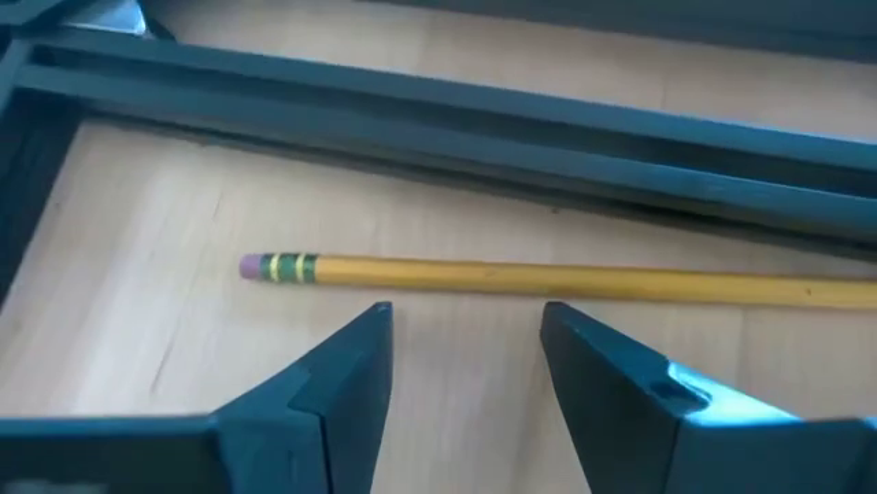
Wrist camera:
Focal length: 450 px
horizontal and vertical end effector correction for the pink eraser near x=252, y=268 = 5.8 cm to the left; 1.0 cm up.
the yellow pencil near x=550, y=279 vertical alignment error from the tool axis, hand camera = 1.1 cm up.
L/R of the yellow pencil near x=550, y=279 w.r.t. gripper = Right.
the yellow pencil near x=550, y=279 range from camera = 10.6 cm.
